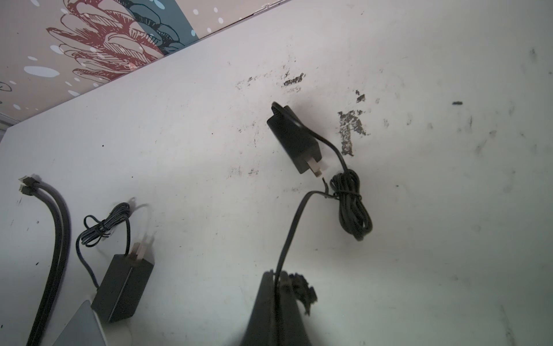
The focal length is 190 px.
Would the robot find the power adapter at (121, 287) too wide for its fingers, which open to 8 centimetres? no
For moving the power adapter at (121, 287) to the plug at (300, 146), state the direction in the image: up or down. up
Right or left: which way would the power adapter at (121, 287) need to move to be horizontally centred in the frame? right
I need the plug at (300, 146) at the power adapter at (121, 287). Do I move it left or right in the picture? left
